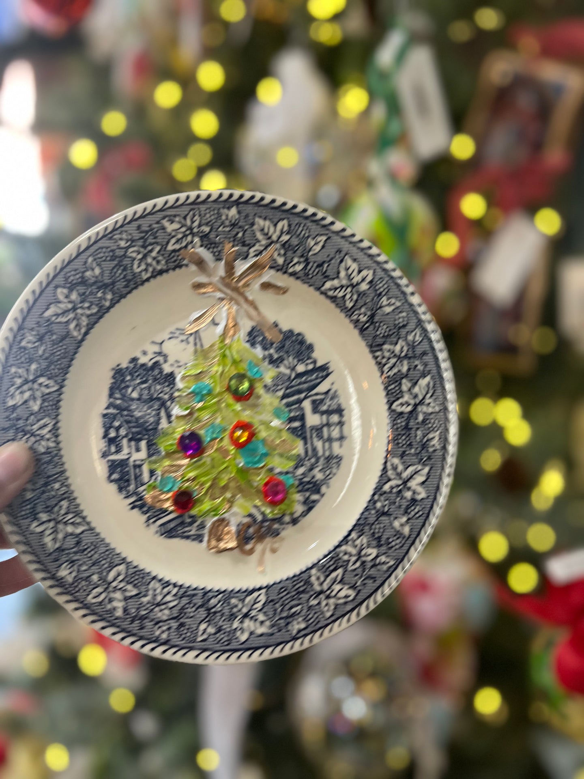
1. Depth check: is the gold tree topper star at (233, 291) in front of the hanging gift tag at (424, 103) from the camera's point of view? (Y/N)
Y.
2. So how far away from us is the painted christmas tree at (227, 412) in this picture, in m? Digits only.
0.269
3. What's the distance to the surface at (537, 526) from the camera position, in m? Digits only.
0.391
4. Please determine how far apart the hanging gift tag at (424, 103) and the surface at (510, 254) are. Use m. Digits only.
0.099
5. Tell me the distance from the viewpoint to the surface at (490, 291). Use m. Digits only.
0.403
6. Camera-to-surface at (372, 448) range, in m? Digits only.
0.273
